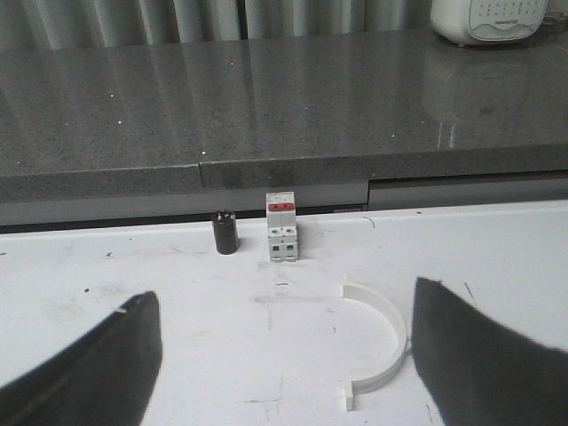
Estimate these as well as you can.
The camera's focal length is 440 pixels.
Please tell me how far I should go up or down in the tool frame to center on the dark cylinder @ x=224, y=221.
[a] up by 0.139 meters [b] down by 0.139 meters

b

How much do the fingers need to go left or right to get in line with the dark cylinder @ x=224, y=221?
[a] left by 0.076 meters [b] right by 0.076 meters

a

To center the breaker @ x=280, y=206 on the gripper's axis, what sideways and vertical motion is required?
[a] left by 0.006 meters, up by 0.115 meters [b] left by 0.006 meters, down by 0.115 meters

b

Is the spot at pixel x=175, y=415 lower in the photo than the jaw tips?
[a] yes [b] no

a

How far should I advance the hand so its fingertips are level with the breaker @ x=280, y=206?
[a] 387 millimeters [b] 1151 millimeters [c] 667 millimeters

a

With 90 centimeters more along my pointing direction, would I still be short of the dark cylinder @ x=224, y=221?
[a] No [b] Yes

a

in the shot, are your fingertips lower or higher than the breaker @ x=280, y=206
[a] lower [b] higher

a

